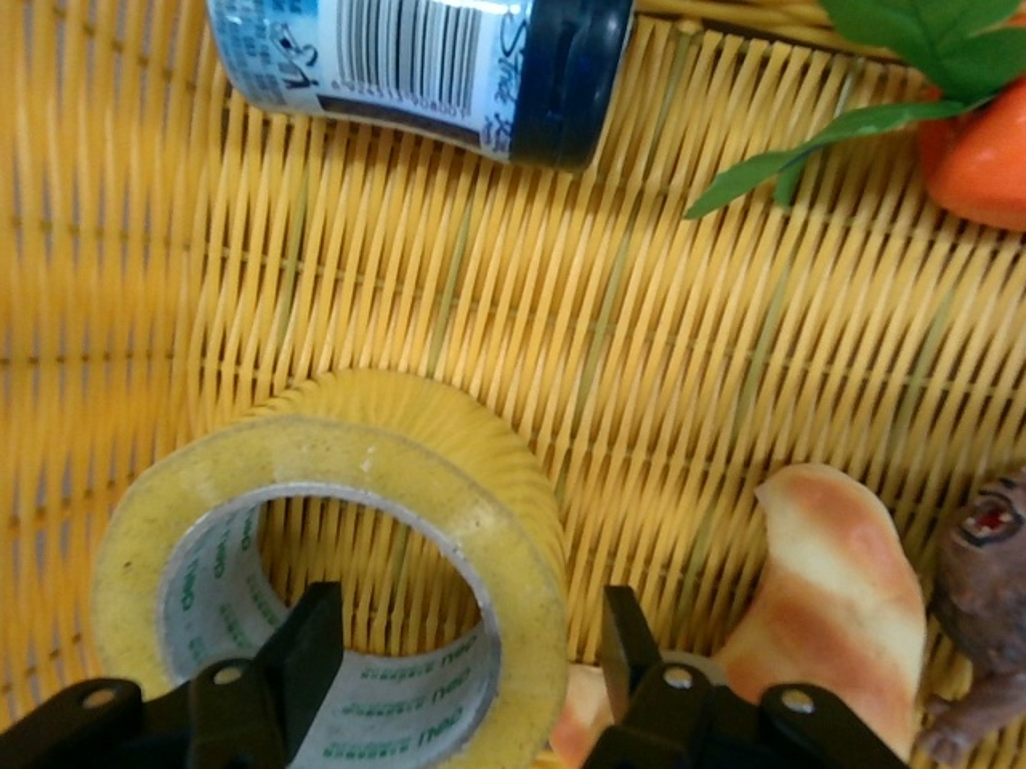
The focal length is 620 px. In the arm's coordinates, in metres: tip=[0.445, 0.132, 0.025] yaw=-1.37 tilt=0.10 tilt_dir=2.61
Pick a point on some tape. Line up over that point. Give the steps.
Tape: at (521, 585)
Where the gripper would land: (486, 564)
Offset right in the picture ≈ 0.014 m
Offset up in the picture ≈ 0.022 m, ignoring height (the point only appears below the landing spot because of the viewpoint)
Picture right, in the arm's axes = (cos(yaw), sin(yaw)) = (cos(-1.37), sin(-1.37)) = (0.199, -0.980)
Picture up, in the arm's axes = (-sin(yaw), cos(yaw)) = (0.980, 0.199)
Move = offset right * picture right + offset up * picture up = 0.014 * (0.199, -0.980) + 0.022 * (0.980, 0.199) = (0.024, -0.009) m
Target = tip + move = (0.445, 0.132) + (0.024, -0.009) = (0.469, 0.123) m
Distance to move = sqrt(0.024^2 + (-0.009)^2) = 0.026 m
Lined up before moving (within 0.02 m)? 0.026 >= 0.02, so no
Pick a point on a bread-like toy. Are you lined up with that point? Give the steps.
Bread-like toy: at (824, 595)
Where the gripper would land: (486, 564)
Offset right in the picture ≈ 0.089 m
Offset up in the picture ≈ 0.006 m, ignoring height (the point only appears below the landing spot because of the viewpoint)
Picture right, in the arm's axes = (cos(yaw), sin(yaw)) = (cos(-1.37), sin(-1.37)) = (0.199, -0.980)
Picture up, in the arm's axes = (-sin(yaw), cos(yaw)) = (0.980, 0.199)
Move = offset right * picture right + offset up * picture up = 0.089 * (0.199, -0.980) + 0.006 * (0.980, 0.199) = (0.024, -0.086) m
Target = tip + move = (0.445, 0.132) + (0.024, -0.086) = (0.469, 0.046) m
Distance to move = sqrt(0.024^2 + (-0.086)^2) = 0.089 m
Lined up (within 0.02 m)? 0.089 >= 0.02, so no
